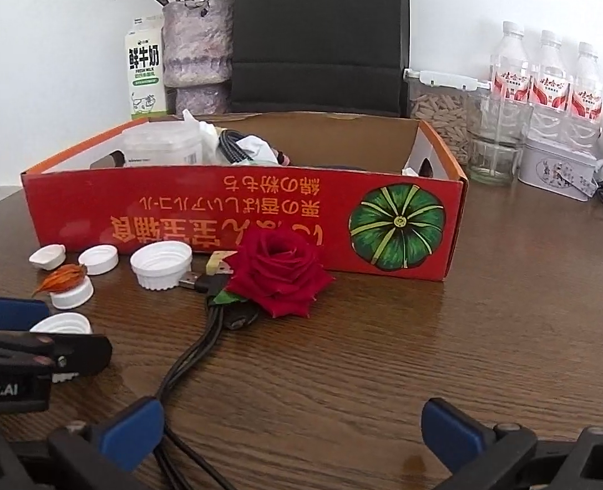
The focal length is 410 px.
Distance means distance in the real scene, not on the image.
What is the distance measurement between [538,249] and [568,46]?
413mm

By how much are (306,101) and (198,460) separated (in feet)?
1.747

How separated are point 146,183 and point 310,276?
4.99 inches

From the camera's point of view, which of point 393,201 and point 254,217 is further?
point 254,217

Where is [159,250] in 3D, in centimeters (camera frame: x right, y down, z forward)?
(-9.6, 0.2, 26.9)

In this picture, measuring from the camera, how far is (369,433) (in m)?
0.158

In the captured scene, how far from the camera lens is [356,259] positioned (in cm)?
26.8

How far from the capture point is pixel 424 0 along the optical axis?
0.556m

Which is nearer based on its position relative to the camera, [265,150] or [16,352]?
[16,352]

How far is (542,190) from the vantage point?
48.5 centimetres

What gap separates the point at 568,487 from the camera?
5.2cm

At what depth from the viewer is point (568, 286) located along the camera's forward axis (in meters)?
0.268

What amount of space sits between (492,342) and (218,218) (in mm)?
185

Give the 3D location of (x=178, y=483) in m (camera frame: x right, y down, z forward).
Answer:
(-0.047, 0.089, 0.133)

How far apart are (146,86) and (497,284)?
65.7 cm

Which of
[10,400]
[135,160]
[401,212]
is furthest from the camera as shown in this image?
[135,160]

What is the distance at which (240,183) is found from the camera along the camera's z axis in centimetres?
25.3

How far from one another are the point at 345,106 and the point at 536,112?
286 mm

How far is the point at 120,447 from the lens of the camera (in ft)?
0.298

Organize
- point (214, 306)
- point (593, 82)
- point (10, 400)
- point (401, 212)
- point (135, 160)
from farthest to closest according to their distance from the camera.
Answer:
point (593, 82)
point (135, 160)
point (401, 212)
point (214, 306)
point (10, 400)

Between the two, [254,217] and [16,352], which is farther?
[254,217]

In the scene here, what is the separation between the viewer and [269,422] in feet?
0.538

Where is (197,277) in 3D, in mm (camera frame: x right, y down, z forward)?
(-66, 20, 257)
